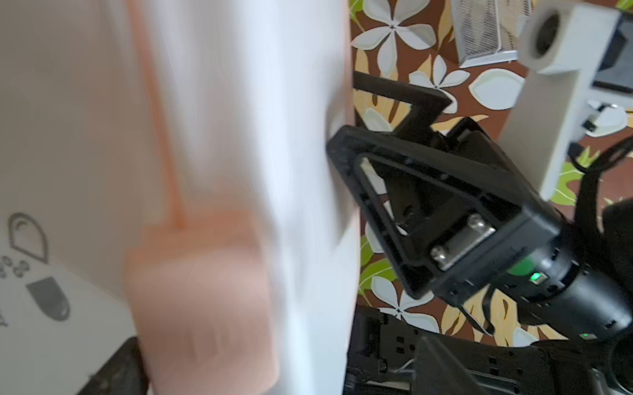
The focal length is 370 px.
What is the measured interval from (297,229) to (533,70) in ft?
0.532

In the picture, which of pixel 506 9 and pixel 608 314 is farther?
pixel 506 9

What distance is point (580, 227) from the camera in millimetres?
226

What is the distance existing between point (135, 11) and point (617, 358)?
1.005 feet

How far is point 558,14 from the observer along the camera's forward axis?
17.3 centimetres

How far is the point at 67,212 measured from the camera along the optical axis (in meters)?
0.105

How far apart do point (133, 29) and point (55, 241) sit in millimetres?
76

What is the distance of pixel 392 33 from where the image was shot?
67.1cm

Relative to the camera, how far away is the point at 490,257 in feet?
0.556

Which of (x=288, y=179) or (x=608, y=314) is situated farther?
(x=608, y=314)

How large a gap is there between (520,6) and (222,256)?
712 mm

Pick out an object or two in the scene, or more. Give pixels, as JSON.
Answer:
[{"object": "white kit", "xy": [9, 78]}]

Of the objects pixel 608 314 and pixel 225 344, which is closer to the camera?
pixel 225 344

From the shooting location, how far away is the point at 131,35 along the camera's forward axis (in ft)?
0.230

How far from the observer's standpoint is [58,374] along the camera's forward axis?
145mm

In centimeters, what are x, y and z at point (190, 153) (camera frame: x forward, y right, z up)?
(8.2, -2.9, 1.0)

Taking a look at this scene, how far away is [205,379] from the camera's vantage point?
0.093 meters

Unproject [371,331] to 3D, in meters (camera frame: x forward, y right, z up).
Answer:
(0.459, 0.060, -0.141)
